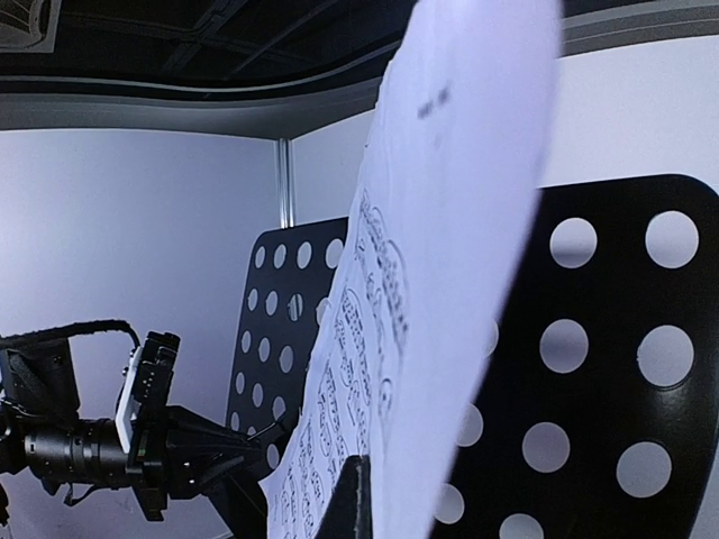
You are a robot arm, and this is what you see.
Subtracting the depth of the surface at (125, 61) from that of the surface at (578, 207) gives -204 cm.
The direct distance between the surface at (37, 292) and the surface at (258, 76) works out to 295 cm.
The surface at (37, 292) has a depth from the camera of 51 cm.
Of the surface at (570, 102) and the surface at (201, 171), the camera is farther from the surface at (201, 171).
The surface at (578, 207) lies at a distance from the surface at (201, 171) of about 78 cm.
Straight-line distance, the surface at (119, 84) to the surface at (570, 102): 297 cm.
